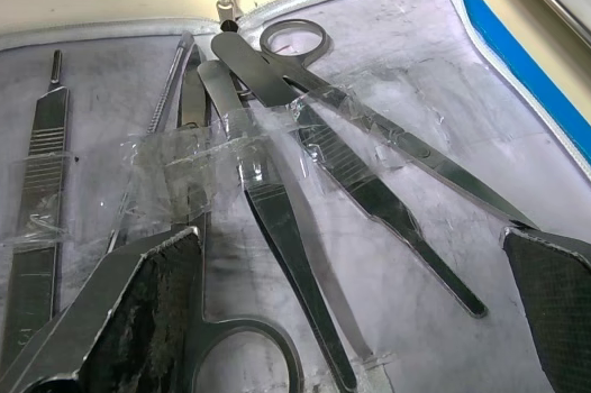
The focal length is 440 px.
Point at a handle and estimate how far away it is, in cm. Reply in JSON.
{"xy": [210, 334], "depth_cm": 9.5}
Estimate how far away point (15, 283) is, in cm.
9.7
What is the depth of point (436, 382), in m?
0.090
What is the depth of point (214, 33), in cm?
15.8
